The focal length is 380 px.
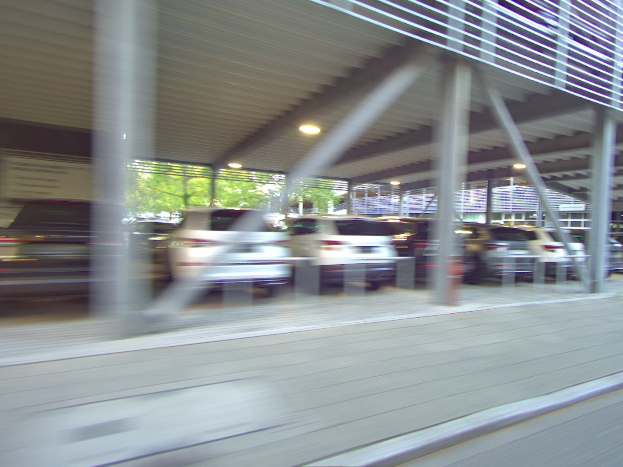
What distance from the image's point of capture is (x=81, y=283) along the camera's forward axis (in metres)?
5.13

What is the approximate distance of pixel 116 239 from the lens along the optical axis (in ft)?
14.9

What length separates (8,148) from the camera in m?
16.7

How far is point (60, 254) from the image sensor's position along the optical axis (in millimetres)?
5046

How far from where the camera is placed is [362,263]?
23.8ft

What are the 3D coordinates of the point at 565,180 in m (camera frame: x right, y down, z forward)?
(17.08, -3.42, 24.65)

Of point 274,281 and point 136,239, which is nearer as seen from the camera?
point 136,239

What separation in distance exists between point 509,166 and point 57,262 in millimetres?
23705

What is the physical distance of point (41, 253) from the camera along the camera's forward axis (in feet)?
16.6

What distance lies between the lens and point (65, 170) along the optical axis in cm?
1744

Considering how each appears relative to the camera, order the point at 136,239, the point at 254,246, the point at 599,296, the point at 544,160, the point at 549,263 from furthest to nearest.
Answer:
the point at 544,160
the point at 549,263
the point at 599,296
the point at 254,246
the point at 136,239

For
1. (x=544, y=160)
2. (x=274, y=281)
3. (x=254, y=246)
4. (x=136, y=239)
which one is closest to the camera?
(x=136, y=239)

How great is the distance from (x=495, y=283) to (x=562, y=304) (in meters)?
2.45

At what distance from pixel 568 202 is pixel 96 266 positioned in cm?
3293

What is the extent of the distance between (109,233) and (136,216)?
1.07 feet

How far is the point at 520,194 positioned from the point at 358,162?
1707 cm

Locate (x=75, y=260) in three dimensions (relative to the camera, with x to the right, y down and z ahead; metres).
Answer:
(-3.03, 0.34, 5.16)

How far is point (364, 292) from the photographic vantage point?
751cm

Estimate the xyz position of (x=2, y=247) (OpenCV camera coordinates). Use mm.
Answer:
(-3812, 172, 5010)

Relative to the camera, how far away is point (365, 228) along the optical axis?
7309 mm

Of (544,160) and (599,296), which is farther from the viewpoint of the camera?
(544,160)

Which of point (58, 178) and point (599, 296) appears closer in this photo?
point (599, 296)

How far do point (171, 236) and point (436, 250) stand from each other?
4833 mm
